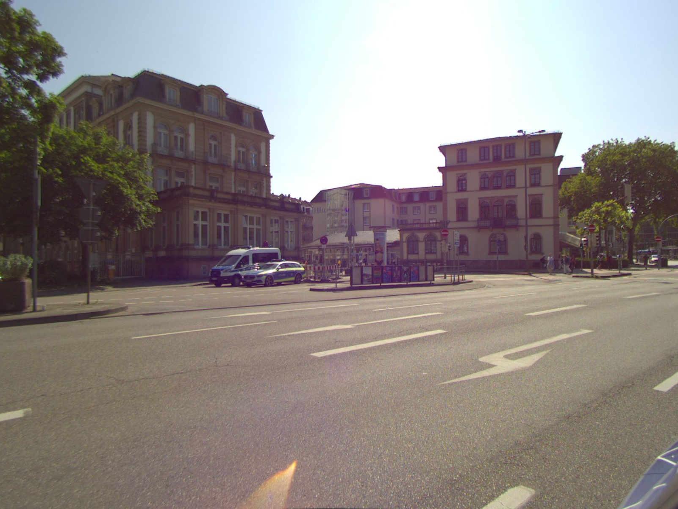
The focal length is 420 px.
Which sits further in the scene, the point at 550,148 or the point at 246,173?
the point at 550,148

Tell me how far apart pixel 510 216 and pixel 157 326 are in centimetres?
5075

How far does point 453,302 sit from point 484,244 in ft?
142

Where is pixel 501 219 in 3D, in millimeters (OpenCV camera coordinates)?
(20414, -4173, 53084)

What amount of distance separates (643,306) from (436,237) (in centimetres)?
4642

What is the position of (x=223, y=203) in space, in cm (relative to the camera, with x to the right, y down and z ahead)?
(-975, -416, 3544)

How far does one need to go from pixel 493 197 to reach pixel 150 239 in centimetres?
4036

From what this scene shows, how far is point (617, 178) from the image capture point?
64678 mm

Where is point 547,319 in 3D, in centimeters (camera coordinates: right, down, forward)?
(447, 135, 911)

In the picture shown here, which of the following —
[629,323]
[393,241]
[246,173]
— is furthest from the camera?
[393,241]

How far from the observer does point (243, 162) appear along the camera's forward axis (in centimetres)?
4539

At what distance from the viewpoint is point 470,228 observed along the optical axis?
5449cm

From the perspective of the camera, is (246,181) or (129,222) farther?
(246,181)

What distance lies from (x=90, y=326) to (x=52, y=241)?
17994 millimetres

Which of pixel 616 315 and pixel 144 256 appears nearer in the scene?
pixel 616 315

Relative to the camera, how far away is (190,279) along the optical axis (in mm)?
32238

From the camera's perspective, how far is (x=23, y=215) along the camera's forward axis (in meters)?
25.3

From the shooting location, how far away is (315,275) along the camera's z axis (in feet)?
96.6

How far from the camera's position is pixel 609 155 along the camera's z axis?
6625cm

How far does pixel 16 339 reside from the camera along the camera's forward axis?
24.9 ft

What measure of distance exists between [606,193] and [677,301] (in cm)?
6003

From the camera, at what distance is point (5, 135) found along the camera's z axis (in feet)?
38.5

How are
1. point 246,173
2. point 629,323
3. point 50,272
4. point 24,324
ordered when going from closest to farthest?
1. point 629,323
2. point 24,324
3. point 50,272
4. point 246,173
